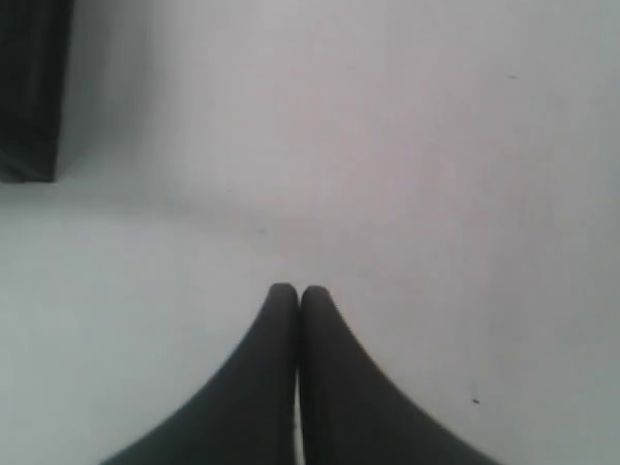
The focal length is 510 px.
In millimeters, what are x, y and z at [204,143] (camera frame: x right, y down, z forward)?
(-64, -54, 305)

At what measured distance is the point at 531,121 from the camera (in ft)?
1.035

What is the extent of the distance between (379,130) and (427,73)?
0.167 feet

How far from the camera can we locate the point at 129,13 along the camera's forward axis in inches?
12.80

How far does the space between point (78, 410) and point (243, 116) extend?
7.33 inches

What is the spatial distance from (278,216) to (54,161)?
13.3 centimetres

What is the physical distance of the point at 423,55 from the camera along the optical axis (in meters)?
0.325

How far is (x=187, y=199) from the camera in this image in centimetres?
29.7

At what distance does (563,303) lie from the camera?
28.9 centimetres

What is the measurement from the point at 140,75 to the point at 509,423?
29.0cm

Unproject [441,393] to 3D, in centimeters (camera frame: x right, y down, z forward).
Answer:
(7.0, 8.5, 27.6)

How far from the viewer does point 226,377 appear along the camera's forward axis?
0.277 feet

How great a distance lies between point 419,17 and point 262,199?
16.2 cm

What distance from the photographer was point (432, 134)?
0.312 m

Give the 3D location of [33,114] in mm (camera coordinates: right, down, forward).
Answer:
(-145, -62, 266)

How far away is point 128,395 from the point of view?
27.0cm

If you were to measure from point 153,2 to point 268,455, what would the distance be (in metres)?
0.334

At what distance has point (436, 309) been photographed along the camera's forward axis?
11.29 inches
